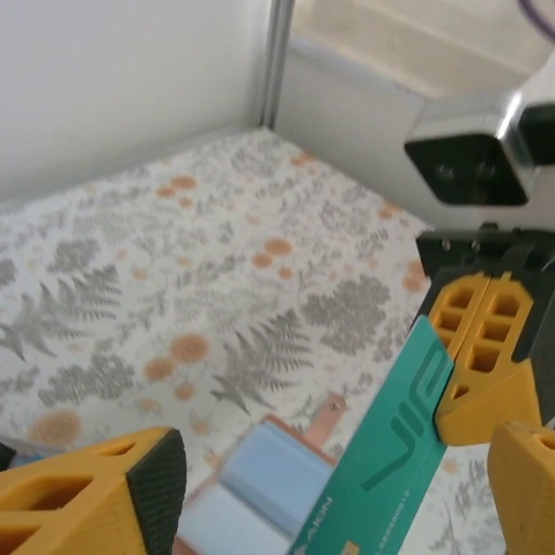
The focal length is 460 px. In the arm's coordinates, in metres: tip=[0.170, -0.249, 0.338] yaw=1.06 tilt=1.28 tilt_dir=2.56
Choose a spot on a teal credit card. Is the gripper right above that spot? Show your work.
Teal credit card: pixel (362, 515)
Spot straight below the gripper: (300, 523)
Error right in the image ~ 0.020 m
Error up in the image ~ 0.007 m
Image right, in the arm's axes = (cos(yaw), sin(yaw)) = (cos(1.06), sin(1.06)) = (0.489, 0.872)
Image up, in the arm's axes = (-sin(yaw), cos(yaw)) = (-0.872, 0.489)
Move = error right * image right + error up * image up = 0.020 * (0.489, 0.872) + 0.007 * (-0.872, 0.489) = (0.004, 0.021) m
Target = tip + move = (0.170, -0.249) + (0.004, 0.021) = (0.174, -0.228) m
Length of the move = sqrt(0.004**2 + 0.021**2) = 0.021 m
Lined up (within 0.02 m)? 0.021 >= 0.02, so no
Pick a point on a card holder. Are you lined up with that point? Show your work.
Card holder: pixel (254, 503)
Spot straight below the gripper: (300, 523)
Error right in the image ~ 0.000 m
Error up in the image ~ 0.110 m
Image right, in the arm's axes = (cos(yaw), sin(yaw)) = (cos(1.06), sin(1.06)) = (0.489, 0.872)
Image up, in the arm's axes = (-sin(yaw), cos(yaw)) = (-0.872, 0.489)
Move = error right * image right + error up * image up = 0.000 * (0.489, 0.872) + 0.110 * (-0.872, 0.489) = (-0.096, 0.054) m
Target = tip + move = (0.170, -0.249) + (-0.096, 0.054) = (0.074, -0.195) m
Length of the move = sqrt((-0.096)**2 + 0.054**2) = 0.110 m
Lined up (within 0.02 m)? 0.110 >= 0.02, so no
